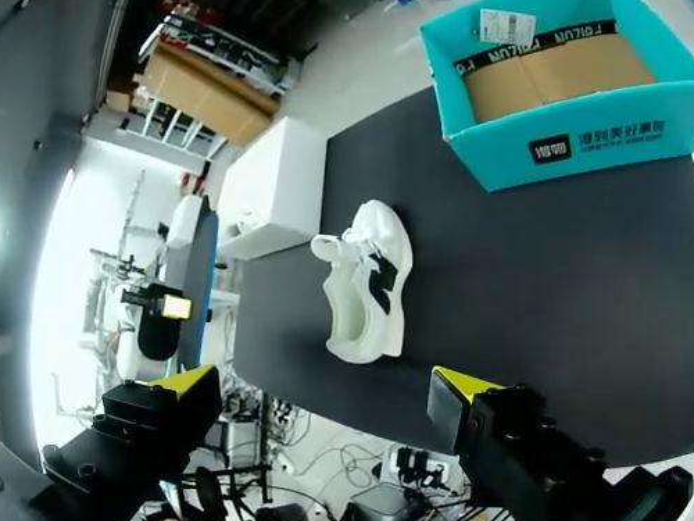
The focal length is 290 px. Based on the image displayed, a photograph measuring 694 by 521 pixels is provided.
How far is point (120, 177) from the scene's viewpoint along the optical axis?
3746mm

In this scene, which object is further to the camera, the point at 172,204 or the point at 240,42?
the point at 172,204

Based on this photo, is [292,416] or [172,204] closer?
[292,416]

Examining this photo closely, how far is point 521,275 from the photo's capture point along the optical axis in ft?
1.191

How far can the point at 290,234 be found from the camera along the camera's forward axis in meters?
0.678

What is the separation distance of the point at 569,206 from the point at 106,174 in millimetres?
5572

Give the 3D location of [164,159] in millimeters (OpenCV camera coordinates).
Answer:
(-3233, -1855, 4314)

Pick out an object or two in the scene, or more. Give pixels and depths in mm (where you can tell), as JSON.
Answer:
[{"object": "teal shoebox", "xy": [568, 149]}, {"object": "white box", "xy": [275, 192], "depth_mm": 620}]

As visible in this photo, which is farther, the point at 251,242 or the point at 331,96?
the point at 331,96

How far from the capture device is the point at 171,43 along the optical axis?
2130mm

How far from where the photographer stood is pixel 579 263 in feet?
0.994

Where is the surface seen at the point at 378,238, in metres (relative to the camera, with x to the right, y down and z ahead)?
(0.051, -0.037, 0.481)

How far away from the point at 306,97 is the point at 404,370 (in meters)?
3.054

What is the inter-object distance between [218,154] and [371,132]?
5022 mm

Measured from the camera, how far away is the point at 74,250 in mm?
3106

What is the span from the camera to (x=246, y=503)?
1.825 meters

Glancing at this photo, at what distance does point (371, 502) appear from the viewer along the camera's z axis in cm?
87.0

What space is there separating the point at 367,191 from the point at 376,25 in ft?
8.871
